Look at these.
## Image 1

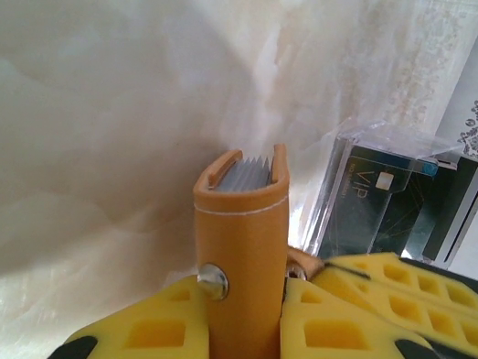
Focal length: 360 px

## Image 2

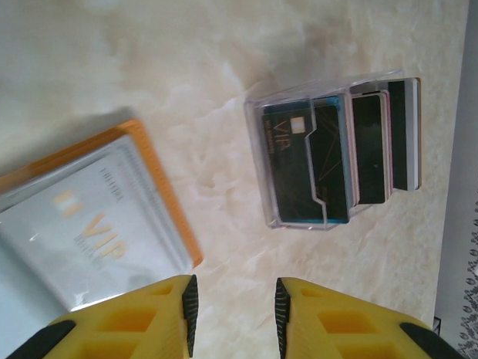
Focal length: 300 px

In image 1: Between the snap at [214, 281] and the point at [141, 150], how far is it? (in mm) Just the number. 51
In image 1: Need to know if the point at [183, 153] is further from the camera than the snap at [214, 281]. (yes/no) Yes.
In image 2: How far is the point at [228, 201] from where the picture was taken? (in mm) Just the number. 225
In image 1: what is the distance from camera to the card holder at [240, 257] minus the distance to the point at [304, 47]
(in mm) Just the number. -89
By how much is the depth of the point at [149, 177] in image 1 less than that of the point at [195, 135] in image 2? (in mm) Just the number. 90
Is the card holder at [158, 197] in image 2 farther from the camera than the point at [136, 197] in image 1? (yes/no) Yes.
